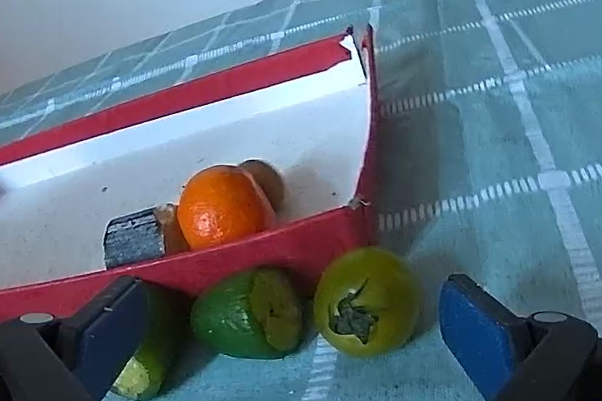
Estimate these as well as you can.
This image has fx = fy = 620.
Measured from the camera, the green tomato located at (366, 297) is 171 mm away.
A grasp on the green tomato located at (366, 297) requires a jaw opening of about 32 mm.
